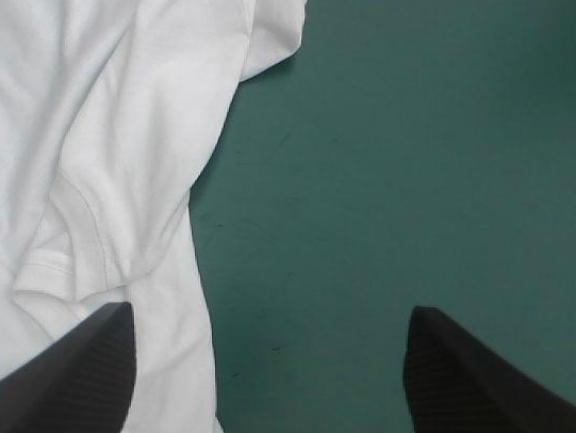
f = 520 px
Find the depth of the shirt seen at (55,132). 35.4 cm
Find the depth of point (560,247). 39.7 cm
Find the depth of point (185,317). 34.5 cm
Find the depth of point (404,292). 37.4 cm
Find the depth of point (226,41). 38.8 cm
